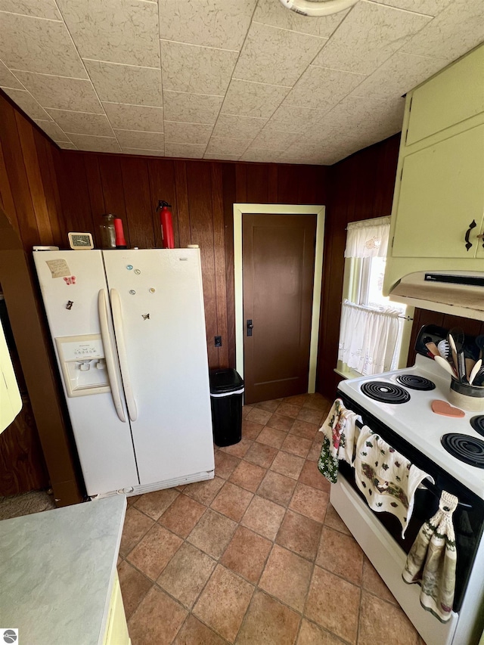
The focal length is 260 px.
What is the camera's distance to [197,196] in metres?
2.49

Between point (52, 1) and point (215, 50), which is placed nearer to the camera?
point (52, 1)

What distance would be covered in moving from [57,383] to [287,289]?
7.33ft

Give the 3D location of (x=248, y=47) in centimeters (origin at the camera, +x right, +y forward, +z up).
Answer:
(3, 111, 117)

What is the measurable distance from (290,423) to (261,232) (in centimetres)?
203

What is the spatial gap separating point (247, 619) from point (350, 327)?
2188mm

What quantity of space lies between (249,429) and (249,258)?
5.84ft

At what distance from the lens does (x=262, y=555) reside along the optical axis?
158 centimetres

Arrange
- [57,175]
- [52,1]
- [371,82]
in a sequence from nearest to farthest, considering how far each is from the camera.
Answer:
[52,1]
[371,82]
[57,175]

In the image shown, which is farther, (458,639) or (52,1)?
(458,639)

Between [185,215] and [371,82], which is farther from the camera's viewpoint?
[185,215]

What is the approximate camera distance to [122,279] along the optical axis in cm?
164

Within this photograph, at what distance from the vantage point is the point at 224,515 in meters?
1.83

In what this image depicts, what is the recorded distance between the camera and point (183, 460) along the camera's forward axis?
2.02 metres

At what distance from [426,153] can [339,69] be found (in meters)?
0.60

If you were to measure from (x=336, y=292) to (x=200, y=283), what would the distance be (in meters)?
1.63

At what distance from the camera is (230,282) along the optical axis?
2736 millimetres

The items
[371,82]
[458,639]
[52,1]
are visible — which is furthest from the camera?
[371,82]

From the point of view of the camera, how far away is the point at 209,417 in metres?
2.02

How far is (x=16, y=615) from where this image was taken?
66 centimetres

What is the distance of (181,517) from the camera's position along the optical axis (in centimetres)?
182

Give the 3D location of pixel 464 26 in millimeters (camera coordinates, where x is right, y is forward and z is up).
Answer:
(858, 1011, 1142)

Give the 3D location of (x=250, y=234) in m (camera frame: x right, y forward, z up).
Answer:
(0.09, 2.68, 0.90)
